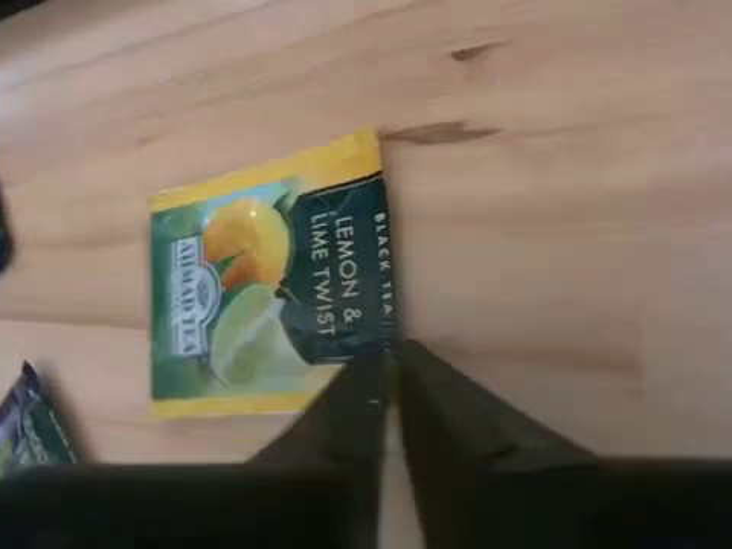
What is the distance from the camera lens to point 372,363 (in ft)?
0.30

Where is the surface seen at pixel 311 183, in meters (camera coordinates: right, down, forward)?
(-0.012, -0.021, 0.114)

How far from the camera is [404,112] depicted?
0.11 metres

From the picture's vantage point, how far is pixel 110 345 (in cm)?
14.0

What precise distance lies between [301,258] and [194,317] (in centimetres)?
3.4

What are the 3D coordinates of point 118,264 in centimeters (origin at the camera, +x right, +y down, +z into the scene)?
(-7.3, -0.3, 14.2)

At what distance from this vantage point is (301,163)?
0.381 ft

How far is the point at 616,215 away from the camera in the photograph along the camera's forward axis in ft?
0.29

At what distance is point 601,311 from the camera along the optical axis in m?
0.09

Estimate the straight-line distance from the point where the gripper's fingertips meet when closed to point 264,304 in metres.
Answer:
0.03

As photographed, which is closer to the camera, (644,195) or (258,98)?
(644,195)

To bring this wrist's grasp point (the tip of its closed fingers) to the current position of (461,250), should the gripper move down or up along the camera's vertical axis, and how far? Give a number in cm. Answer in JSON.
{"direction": "up", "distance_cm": 2.4}

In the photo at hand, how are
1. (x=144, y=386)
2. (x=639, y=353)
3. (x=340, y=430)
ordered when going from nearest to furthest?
(x=340, y=430) < (x=639, y=353) < (x=144, y=386)

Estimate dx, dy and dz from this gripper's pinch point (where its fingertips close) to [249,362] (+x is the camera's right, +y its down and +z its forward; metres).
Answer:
(-0.034, 0.001, 0.005)

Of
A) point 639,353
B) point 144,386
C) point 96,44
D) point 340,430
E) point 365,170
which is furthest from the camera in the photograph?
point 96,44

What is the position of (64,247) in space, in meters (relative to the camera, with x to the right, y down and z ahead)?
(-0.096, -0.009, 0.154)

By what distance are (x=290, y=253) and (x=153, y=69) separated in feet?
0.27

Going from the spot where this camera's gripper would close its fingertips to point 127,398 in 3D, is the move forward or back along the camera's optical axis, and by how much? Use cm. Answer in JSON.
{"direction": "forward", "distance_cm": 2.5}

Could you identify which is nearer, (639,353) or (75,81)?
(639,353)

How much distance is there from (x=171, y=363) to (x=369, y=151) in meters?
0.07

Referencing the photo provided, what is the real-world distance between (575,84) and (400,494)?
88mm

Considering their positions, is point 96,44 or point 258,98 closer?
point 258,98

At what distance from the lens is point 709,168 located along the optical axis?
8.5cm

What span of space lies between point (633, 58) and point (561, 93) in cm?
1.3

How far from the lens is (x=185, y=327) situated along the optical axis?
123mm

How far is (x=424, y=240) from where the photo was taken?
104mm
